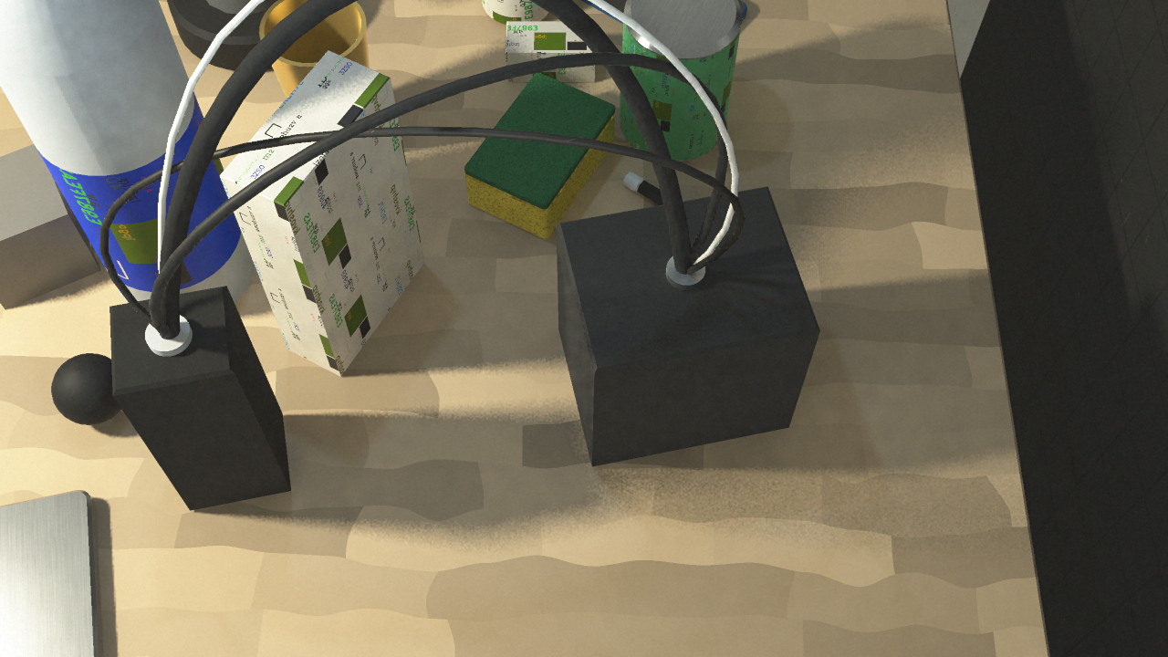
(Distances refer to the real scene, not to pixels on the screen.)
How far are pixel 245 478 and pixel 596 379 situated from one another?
214mm

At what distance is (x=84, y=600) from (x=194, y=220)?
8.68 inches

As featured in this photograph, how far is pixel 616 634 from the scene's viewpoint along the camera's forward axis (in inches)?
27.92

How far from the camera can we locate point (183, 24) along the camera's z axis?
0.895 meters

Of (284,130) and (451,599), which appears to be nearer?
(284,130)

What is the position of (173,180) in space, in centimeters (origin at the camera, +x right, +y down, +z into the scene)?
(-22.5, -8.1, 70.1)

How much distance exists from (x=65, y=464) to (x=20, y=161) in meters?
0.193

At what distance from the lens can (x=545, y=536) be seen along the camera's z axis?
2.423 feet

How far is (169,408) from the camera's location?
0.640 metres

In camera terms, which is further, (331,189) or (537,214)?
(537,214)

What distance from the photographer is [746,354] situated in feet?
2.224

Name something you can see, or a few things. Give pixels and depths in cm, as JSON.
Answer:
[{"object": "can", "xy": [701, 51], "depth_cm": 78.4}, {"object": "box", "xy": [330, 216], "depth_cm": 68.6}]

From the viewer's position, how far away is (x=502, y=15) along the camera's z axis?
0.927 metres

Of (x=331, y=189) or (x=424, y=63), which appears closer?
(x=331, y=189)

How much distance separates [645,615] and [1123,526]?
0.395 metres

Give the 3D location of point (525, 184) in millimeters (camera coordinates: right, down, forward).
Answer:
(-38, -92, 817)

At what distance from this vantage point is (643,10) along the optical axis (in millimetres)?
799

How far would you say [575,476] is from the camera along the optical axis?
29.82 inches
